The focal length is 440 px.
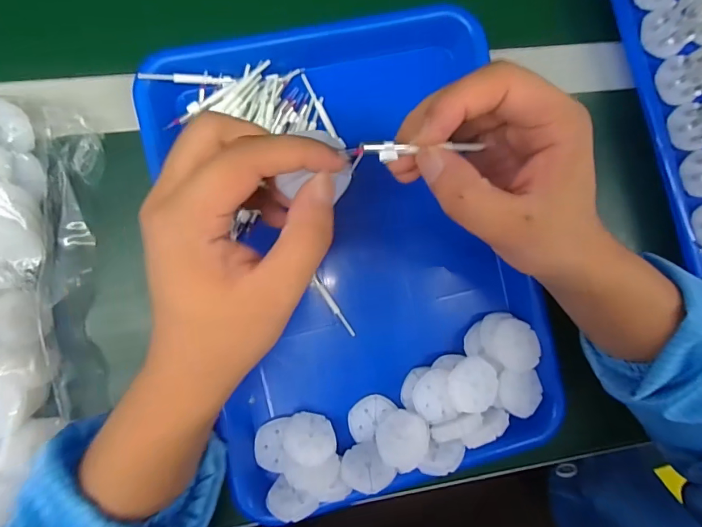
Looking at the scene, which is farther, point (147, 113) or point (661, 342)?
point (147, 113)

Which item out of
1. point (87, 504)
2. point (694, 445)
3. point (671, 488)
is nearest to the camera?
point (87, 504)

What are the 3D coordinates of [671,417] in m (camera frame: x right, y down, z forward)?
(0.200, 0.095, 0.263)

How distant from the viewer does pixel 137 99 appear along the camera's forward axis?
305 mm

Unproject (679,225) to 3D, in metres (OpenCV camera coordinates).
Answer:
(0.261, -0.030, 0.332)

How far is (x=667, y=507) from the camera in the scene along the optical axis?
30.0 cm

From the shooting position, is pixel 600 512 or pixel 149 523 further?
pixel 600 512

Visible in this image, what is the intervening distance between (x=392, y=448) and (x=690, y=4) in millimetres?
415

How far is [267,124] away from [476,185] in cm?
18.3

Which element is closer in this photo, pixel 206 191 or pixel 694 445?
pixel 206 191

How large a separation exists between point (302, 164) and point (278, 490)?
0.23 meters

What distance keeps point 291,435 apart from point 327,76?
0.933 feet

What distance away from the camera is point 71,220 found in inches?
12.72

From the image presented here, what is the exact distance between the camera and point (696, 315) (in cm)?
24.4

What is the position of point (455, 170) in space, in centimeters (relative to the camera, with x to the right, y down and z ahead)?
(4.8, -4.2, 19.6)

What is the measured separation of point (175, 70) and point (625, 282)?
317 mm

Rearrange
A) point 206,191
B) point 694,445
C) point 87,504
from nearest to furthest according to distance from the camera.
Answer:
point 206,191 → point 87,504 → point 694,445

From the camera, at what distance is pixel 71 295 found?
1.070 feet

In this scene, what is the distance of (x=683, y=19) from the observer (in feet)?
1.09

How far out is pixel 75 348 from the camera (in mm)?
331

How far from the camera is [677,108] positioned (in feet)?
1.14

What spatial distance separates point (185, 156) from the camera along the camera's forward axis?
21.1 cm

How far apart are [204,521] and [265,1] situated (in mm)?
744
